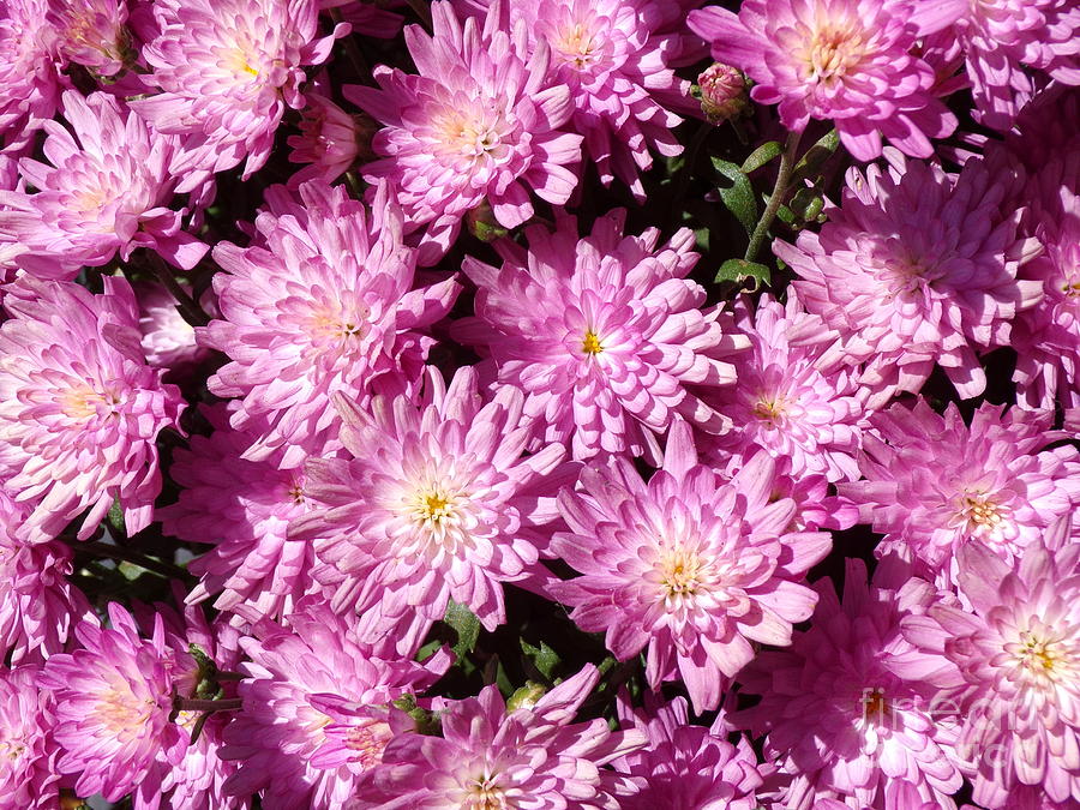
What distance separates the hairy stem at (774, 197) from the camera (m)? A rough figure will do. ~0.26 meters
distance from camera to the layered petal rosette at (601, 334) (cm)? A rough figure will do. ~26 centimeters
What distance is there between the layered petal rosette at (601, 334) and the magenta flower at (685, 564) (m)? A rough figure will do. ~0.05 meters
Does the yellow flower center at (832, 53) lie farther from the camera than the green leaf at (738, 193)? No
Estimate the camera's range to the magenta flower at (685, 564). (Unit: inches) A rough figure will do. ~10 inches
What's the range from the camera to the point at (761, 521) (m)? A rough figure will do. ~0.24 meters
